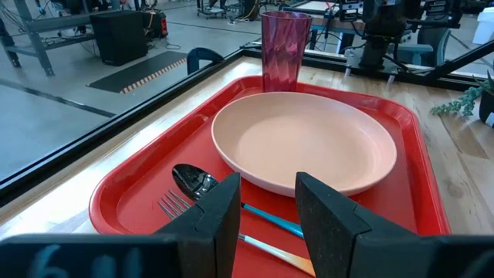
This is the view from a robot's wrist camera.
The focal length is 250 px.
**Along the gripper's pointing direction, would the tray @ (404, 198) lie beyond a 10 inches advance? (Y/N)**
N

**What left/right and up/down correction puts the tray dead ahead of the jaws?**
6.9 inches to the right; 4.4 inches down

**How far apart sideways are the gripper tips and the blue-handled spoon, and in what direction?**
2.7 inches to the left

**How far away is the cup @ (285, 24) from the hand's fingertips?**
14.3 inches

**Compared with the jaws, is the plate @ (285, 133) on the left or the right?**
right

**If I wanted my jaws lined up with the fork, how far would I slide sideways?**
3.5 inches to the left

